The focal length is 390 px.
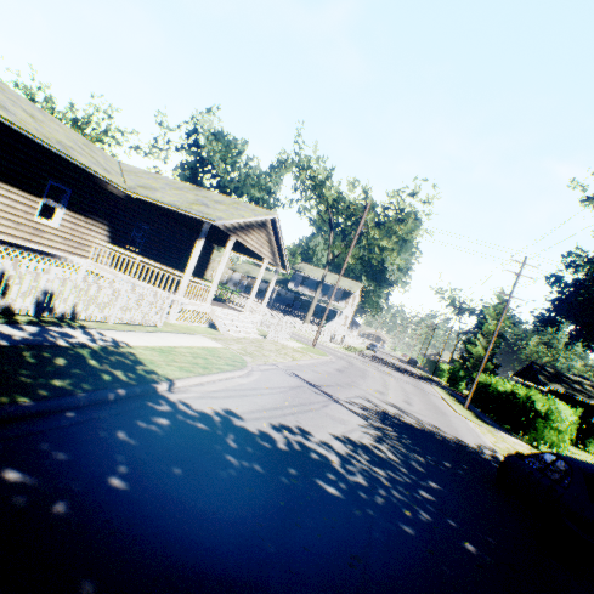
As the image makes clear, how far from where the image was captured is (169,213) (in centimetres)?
1896

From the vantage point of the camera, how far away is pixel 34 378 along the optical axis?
18.4 feet

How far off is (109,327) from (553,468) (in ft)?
37.0

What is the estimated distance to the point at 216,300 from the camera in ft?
85.8

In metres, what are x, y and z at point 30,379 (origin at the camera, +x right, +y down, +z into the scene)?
(-3.84, 1.20, 5.53)

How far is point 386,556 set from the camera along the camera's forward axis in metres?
4.60

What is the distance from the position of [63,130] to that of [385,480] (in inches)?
770

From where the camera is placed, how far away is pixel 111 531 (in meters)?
3.33

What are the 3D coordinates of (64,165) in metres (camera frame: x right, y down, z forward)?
(-8.75, -4.91, 14.99)

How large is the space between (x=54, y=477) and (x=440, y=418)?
1807 centimetres

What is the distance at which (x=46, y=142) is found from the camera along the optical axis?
12.7 metres

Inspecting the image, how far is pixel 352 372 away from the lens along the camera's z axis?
24.2m

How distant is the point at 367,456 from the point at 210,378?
13.5 feet

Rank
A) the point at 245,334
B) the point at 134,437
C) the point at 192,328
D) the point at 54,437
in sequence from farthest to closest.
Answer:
the point at 245,334
the point at 192,328
the point at 134,437
the point at 54,437

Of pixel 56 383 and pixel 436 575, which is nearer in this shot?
pixel 436 575

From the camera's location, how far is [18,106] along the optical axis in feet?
48.6

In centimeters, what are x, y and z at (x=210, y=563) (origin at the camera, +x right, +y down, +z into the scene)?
(-79, 244, 339)

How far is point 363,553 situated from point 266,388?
270 inches

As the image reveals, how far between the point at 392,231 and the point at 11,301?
40.6m

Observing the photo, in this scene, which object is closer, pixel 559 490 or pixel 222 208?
pixel 559 490

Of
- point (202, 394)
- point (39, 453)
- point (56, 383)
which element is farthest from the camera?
point (202, 394)

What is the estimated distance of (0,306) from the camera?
27.1 ft

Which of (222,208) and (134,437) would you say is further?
(222,208)
